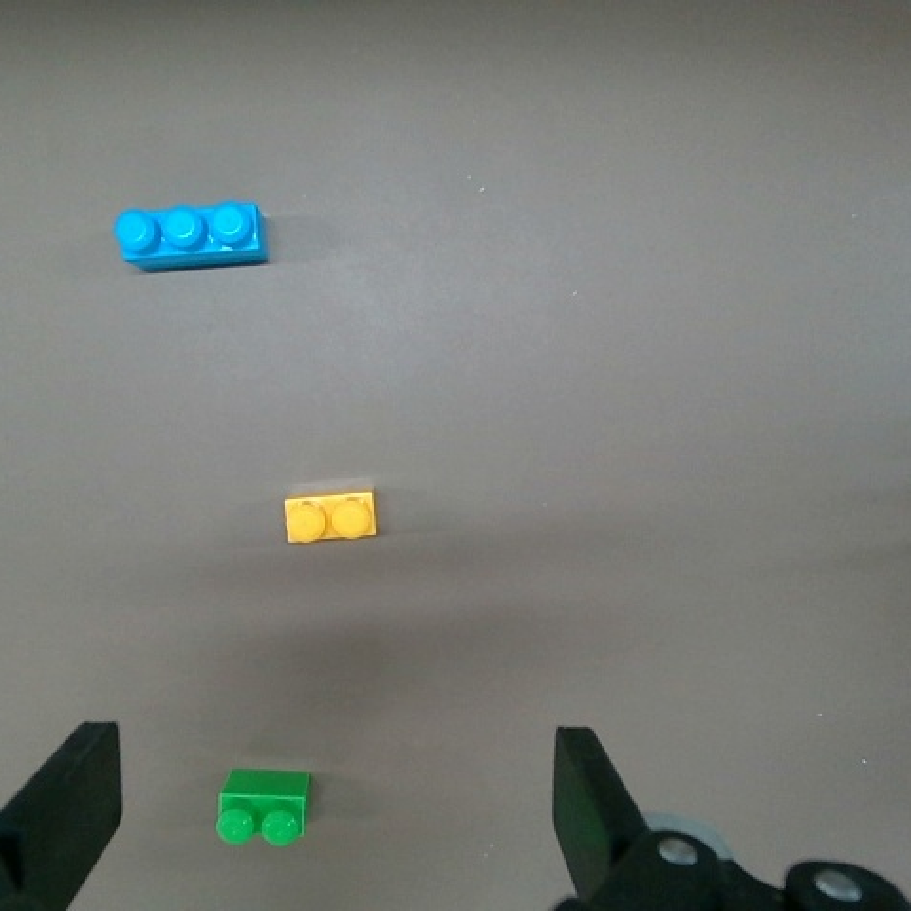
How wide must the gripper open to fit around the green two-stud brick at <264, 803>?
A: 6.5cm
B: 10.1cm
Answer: A
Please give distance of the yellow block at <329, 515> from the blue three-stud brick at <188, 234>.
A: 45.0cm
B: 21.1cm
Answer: B
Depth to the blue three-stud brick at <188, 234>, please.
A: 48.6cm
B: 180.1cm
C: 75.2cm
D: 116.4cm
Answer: A
